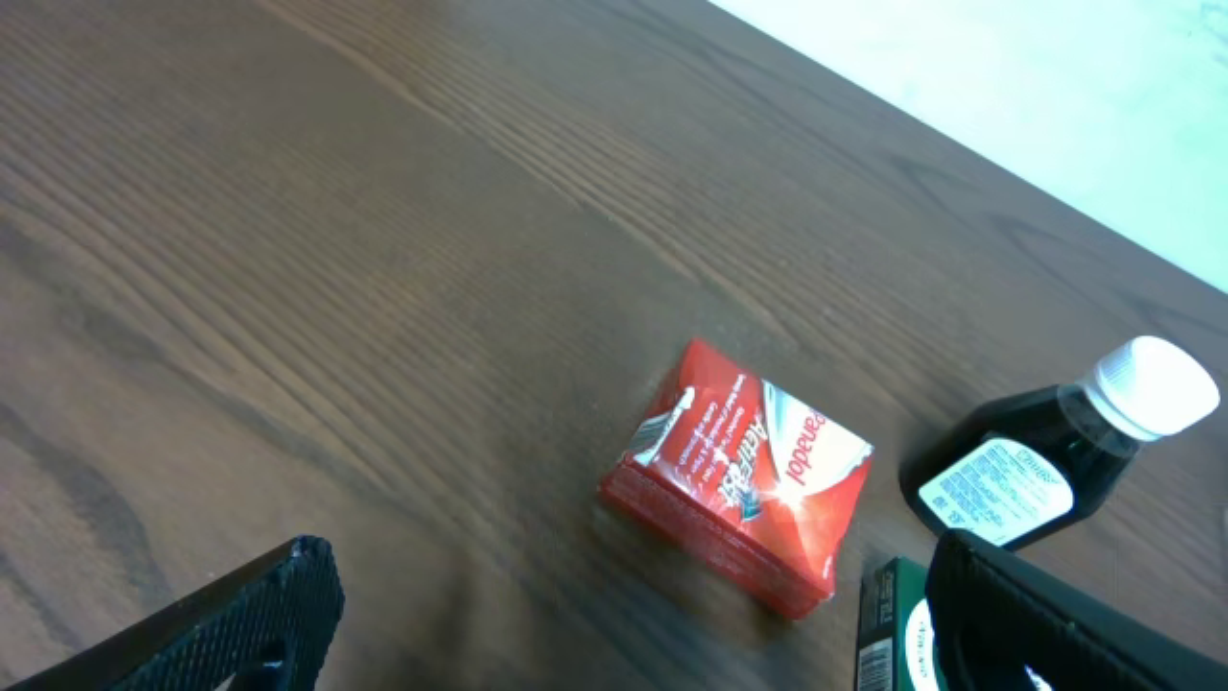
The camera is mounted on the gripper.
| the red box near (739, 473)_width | 3in. |
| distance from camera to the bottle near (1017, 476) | 9in. |
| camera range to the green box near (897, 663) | 8in. |
